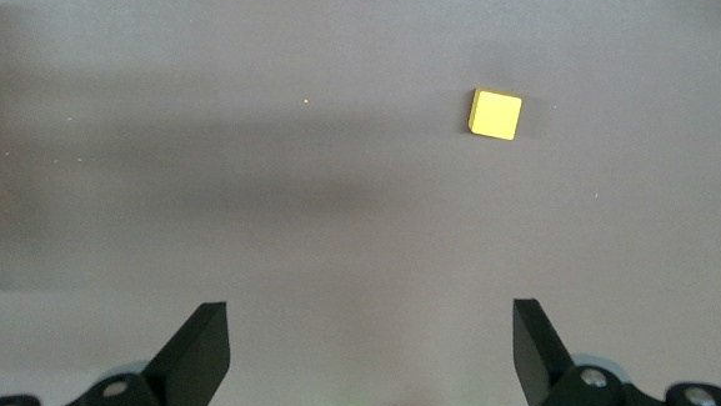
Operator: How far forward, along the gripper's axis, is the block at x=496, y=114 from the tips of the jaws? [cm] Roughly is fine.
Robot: Around 40 cm to go.
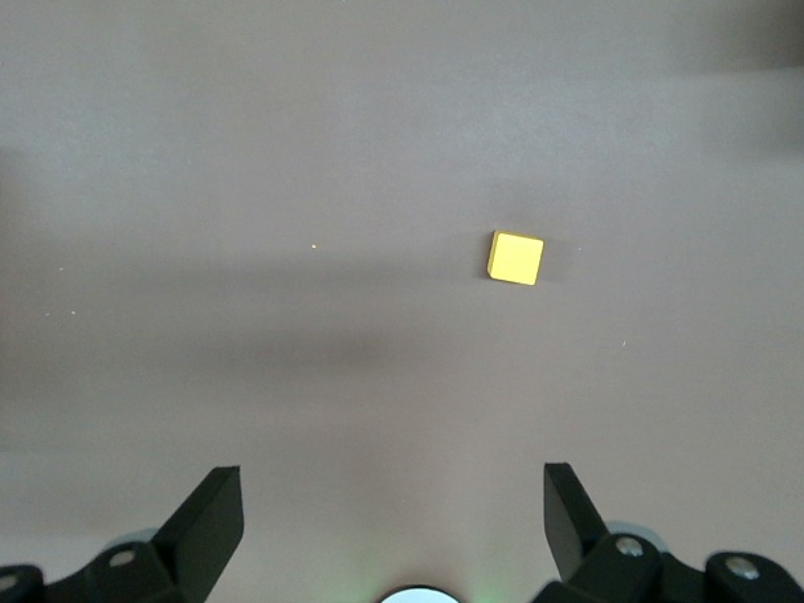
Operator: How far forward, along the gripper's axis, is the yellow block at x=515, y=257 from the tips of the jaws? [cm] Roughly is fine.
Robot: Around 40 cm to go.
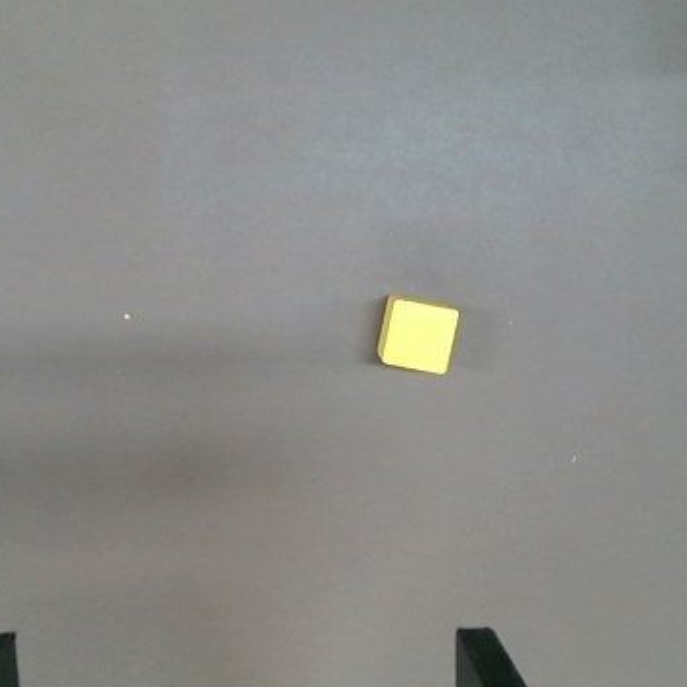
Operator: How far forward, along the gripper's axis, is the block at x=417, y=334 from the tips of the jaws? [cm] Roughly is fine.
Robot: Around 40 cm to go.
